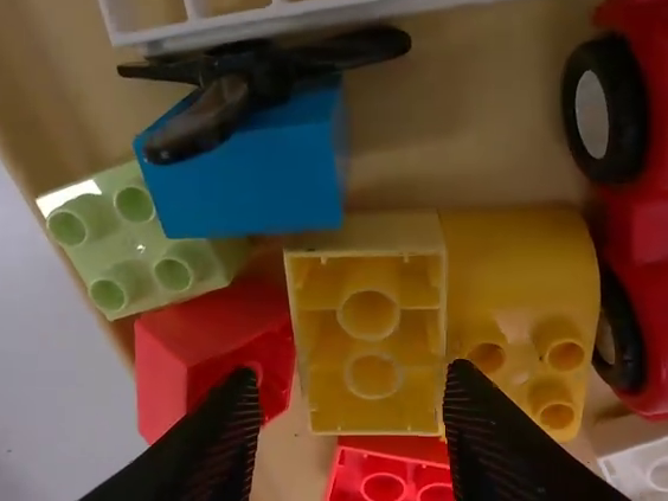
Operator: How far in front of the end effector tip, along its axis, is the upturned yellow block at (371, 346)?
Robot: Around 9 millimeters.
